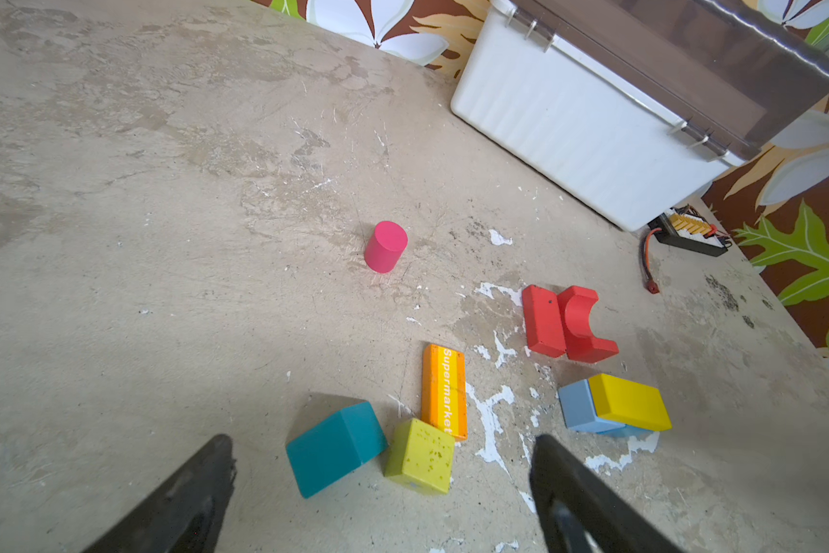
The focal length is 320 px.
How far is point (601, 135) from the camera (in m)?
0.392
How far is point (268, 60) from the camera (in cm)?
38.9
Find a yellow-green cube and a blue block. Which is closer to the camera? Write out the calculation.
Yellow-green cube: pixel (419, 456), depth: about 18.5 cm
Blue block: pixel (578, 406), depth: about 25.8 cm
Depths: 18.5 < 25.8
Closer: yellow-green cube
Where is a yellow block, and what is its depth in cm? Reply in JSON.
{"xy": [629, 401], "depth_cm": 24.2}
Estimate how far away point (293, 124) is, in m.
0.344
